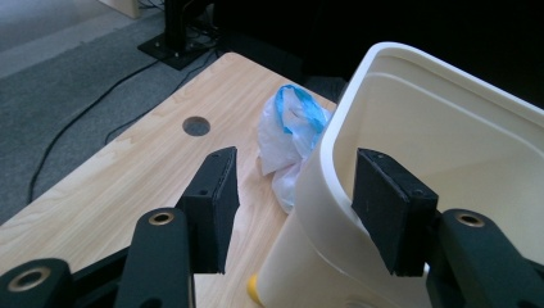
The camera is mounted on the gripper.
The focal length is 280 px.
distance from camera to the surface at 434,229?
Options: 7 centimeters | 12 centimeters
7 centimeters
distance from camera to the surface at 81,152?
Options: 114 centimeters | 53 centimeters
114 centimeters
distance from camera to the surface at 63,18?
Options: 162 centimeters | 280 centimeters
162 centimeters
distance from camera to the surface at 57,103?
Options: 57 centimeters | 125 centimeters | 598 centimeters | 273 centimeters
125 centimeters
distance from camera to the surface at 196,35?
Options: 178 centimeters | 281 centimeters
178 centimeters
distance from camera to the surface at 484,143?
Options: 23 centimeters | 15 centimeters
23 centimeters
